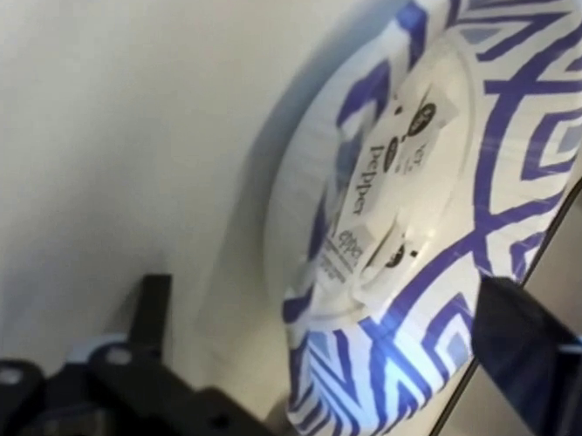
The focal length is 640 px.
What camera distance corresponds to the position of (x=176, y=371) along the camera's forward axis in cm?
17.3

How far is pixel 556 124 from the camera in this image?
0.221 meters

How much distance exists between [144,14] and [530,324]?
103 millimetres

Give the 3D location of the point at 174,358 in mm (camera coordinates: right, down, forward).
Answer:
(-32, 38, 171)

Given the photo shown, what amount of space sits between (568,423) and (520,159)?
0.473 ft

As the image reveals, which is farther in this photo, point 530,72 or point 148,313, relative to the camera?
point 530,72

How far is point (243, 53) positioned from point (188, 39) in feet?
0.059

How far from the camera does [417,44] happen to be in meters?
0.134

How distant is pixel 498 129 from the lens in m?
0.224

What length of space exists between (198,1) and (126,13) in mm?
19

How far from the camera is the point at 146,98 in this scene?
0.133 meters

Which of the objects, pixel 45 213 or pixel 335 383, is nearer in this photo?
pixel 45 213

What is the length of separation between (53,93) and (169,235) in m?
0.049

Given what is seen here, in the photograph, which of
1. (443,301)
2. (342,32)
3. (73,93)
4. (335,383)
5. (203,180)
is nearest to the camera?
(73,93)

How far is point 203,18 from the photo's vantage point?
0.451ft

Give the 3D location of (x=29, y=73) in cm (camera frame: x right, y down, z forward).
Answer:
(-4.7, -2.6, 11.1)

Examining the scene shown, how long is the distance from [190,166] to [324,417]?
0.084 meters

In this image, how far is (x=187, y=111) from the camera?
14.3cm

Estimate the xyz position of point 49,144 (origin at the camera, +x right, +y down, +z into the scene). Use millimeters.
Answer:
(-47, -14, 119)

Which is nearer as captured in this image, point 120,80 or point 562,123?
point 120,80

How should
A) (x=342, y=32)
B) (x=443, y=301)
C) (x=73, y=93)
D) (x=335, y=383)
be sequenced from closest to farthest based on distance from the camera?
(x=73, y=93)
(x=342, y=32)
(x=335, y=383)
(x=443, y=301)

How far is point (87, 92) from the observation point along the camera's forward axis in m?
0.122

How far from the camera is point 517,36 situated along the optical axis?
0.197 metres
